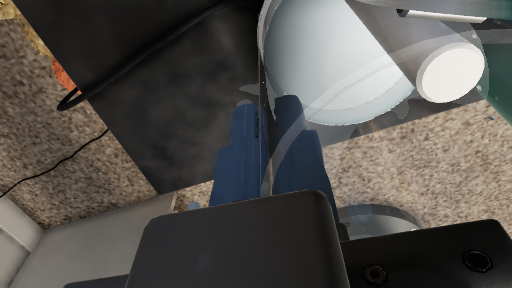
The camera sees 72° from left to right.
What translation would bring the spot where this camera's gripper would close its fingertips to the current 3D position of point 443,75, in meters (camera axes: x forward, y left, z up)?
(-0.062, -0.044, 0.011)

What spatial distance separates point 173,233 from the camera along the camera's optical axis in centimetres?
5.5

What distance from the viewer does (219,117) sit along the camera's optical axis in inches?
11.64

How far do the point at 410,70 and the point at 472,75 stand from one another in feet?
0.051

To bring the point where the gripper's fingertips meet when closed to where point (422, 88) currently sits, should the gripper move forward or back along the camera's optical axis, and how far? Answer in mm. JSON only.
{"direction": "back", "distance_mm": 60}

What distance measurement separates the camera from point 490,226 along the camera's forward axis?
67mm

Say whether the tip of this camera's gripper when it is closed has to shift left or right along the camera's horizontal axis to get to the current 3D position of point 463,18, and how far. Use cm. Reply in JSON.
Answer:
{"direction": "right", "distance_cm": 3.1}

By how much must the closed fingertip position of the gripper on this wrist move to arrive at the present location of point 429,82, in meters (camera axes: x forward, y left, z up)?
(-0.061, -0.041, 0.009)

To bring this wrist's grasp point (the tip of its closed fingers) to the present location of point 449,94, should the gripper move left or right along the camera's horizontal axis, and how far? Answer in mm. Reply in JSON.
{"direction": "right", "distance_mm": 48}

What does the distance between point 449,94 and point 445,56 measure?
12mm

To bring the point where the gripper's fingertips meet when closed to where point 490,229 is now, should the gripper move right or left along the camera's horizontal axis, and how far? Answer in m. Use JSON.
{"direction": "right", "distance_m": 0.037}

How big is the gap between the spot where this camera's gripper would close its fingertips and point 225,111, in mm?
139

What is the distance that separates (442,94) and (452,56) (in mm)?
11

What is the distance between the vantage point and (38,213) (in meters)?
1.113

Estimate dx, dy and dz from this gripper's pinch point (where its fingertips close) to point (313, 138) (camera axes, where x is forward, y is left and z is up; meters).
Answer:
(-0.040, -0.013, -0.006)

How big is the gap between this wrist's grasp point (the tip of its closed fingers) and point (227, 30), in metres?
0.123

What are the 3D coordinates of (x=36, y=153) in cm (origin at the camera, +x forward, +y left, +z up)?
(97.2, 60.9, -2.6)

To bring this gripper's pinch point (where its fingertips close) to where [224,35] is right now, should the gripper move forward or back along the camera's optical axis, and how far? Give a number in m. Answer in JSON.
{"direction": "forward", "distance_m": 0.097}

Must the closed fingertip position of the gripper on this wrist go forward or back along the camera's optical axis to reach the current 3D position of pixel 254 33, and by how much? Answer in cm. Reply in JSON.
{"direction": "forward", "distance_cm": 9.6}

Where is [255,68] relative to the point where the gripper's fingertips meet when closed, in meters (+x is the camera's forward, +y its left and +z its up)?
(0.112, 0.007, 0.050)
